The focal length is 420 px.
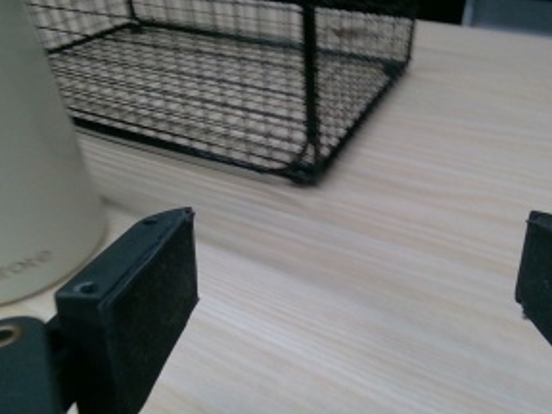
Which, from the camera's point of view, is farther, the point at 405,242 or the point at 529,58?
the point at 529,58

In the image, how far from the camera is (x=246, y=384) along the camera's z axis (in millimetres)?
147

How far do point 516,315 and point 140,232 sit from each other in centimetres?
14.9

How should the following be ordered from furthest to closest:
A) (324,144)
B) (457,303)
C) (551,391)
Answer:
1. (324,144)
2. (457,303)
3. (551,391)

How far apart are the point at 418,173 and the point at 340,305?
109mm

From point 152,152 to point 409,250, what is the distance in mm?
171

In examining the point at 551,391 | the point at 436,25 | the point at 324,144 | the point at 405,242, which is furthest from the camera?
the point at 436,25

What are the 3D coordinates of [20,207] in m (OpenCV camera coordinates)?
(-0.097, 0.000, 0.168)

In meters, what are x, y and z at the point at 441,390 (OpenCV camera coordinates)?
(0.057, 0.063, 0.139)

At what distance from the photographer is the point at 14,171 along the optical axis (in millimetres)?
162

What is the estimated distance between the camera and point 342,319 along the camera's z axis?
16.5 cm

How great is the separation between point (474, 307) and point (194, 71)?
0.31 m

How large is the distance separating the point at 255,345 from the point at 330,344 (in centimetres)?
2.8

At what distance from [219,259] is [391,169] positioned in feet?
0.38

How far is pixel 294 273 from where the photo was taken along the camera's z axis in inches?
7.32

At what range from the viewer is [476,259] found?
184 millimetres

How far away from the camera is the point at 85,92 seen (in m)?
0.34

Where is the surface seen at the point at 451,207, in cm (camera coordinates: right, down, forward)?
(9.3, 0.1, 21.3)

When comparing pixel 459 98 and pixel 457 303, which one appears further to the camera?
pixel 459 98

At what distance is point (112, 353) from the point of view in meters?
0.07

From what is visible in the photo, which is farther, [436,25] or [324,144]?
[436,25]

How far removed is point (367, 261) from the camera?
7.41 inches

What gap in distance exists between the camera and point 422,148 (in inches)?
10.25
